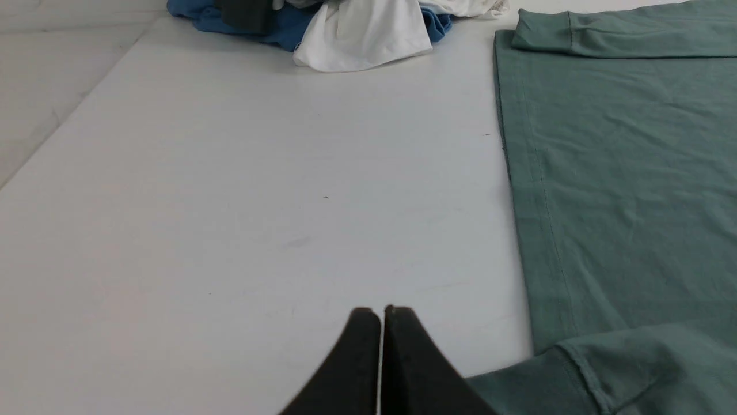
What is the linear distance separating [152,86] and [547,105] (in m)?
0.392

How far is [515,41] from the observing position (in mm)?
536

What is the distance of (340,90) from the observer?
0.505 metres

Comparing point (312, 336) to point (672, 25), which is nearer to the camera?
point (312, 336)

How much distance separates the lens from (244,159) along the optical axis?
420 millimetres

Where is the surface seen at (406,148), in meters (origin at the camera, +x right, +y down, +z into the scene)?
(0.028, -0.052, 0.414)

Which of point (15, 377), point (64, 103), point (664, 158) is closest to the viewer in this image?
point (15, 377)

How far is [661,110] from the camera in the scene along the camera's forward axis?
42.5 centimetres

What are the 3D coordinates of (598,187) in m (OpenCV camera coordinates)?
(0.154, -0.018, 0.355)

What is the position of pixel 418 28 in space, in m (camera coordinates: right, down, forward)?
(0.049, -0.193, 0.542)

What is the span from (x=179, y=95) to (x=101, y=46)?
21.3cm

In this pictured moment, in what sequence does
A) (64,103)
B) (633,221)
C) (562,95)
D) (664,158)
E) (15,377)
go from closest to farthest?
(15,377) < (633,221) < (664,158) < (562,95) < (64,103)

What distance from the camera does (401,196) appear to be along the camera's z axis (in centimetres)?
36.6

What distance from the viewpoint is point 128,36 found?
26.43 inches

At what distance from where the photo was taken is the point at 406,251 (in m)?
0.323

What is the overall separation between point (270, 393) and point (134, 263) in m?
0.142

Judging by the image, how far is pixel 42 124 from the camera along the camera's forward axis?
496 mm

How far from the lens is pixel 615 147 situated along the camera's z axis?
390mm

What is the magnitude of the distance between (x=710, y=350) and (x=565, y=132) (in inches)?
8.21

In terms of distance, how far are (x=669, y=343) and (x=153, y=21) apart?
720 mm

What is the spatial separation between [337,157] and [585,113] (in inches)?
8.21

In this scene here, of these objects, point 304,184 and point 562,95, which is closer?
point 304,184

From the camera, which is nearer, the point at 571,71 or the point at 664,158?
the point at 664,158
